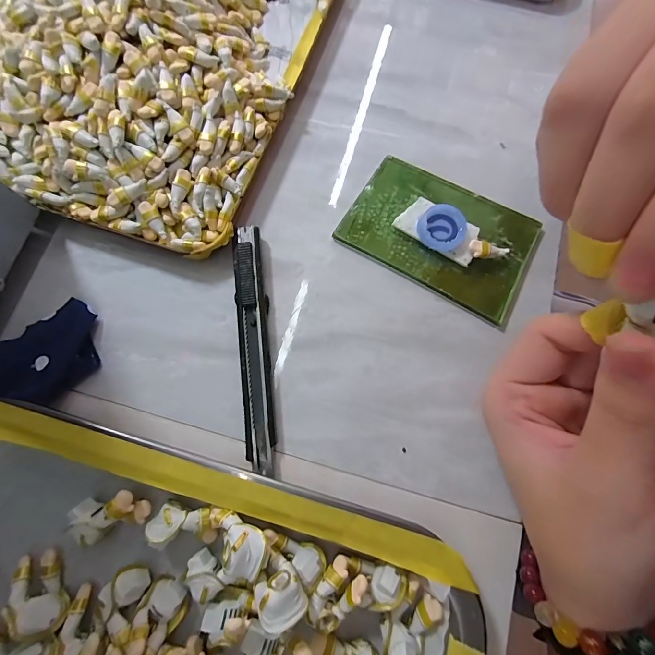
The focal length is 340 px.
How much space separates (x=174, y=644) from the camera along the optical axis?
0.14 metres

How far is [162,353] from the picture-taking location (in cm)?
18.2

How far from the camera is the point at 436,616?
0.479ft

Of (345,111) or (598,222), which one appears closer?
(598,222)

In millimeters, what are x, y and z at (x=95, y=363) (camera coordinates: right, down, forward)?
(-121, 19, 178)

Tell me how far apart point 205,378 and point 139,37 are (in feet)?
0.62

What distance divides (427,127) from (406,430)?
0.615 ft

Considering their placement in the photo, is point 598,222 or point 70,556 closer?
point 598,222

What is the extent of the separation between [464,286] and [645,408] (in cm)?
10.7

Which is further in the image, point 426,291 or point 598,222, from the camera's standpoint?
point 426,291

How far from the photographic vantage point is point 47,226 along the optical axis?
0.645 ft

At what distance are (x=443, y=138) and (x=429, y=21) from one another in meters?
0.10

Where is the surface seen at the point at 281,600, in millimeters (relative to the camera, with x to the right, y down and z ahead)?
(-18, 103, 129)

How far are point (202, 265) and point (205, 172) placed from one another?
0.165 ft

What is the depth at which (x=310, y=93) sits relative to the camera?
8.76 inches

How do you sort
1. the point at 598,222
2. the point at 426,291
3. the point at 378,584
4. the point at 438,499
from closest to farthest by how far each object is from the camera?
the point at 598,222 → the point at 378,584 → the point at 438,499 → the point at 426,291

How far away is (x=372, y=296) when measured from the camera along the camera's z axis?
195mm

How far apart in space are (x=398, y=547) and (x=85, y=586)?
0.457 feet

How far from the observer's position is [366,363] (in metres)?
0.18

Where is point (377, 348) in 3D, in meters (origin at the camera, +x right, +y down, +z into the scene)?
(0.028, 0.011, 0.187)

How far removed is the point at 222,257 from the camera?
194 millimetres

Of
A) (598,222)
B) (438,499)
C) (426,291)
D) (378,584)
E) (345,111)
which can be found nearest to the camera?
(598,222)

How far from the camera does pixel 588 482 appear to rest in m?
0.11
